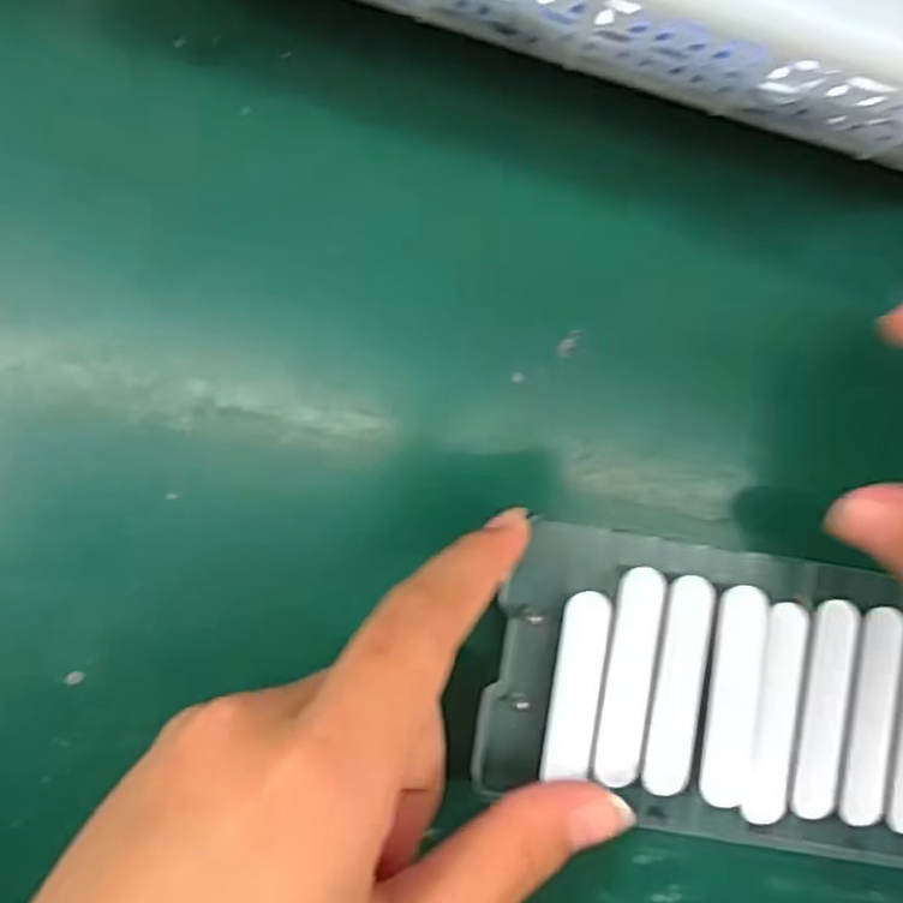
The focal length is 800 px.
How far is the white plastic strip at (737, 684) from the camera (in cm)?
19.0
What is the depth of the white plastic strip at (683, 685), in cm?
19.0
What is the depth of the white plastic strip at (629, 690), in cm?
18.9
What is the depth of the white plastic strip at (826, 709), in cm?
19.1
